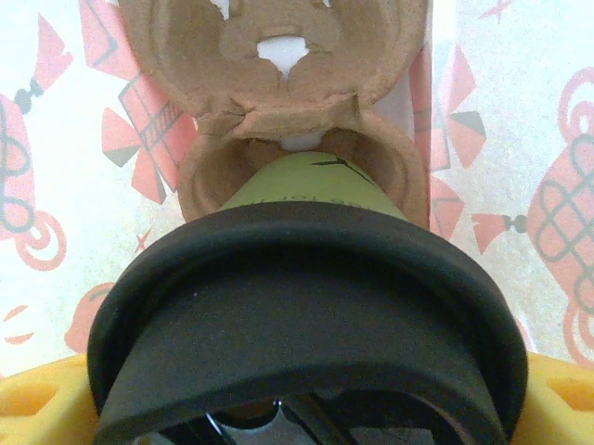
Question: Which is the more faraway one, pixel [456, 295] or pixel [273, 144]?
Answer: Pixel [273, 144] is farther.

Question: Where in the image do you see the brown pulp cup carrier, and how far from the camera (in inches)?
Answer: [278, 56], 6.6 in

